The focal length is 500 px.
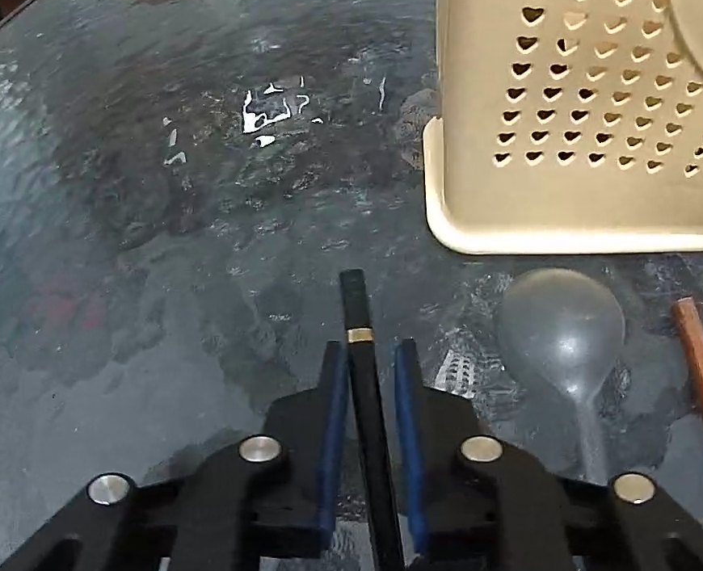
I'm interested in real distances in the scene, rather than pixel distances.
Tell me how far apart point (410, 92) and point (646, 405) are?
0.149 m

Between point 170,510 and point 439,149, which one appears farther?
point 439,149

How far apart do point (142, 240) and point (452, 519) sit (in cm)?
13.9

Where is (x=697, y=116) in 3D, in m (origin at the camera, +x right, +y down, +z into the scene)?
(0.084, -0.039, 0.093)

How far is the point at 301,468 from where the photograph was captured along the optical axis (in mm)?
80

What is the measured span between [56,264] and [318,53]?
0.148 metres

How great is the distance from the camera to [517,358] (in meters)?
0.132

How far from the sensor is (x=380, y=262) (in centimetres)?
15.2

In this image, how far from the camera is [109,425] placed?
0.130 metres

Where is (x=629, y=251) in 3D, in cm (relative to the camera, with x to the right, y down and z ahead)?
(8.9, -0.9, 14.1)

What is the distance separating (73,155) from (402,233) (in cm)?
15.0

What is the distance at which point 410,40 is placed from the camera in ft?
0.704

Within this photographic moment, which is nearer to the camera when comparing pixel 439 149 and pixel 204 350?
pixel 204 350

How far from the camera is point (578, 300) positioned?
0.135 meters

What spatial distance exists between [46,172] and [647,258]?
0.242 m

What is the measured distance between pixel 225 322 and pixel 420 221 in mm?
69

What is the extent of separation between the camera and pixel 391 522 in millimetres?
108

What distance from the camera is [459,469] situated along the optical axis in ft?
0.253

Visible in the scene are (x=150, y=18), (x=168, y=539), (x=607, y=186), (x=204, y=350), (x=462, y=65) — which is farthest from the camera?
(x=150, y=18)

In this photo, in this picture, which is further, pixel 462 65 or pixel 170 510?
pixel 462 65

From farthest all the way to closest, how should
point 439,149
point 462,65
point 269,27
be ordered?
point 269,27 → point 439,149 → point 462,65

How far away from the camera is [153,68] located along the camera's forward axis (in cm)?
22.0

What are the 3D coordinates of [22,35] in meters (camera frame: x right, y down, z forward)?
(-0.247, -0.174, 0.271)
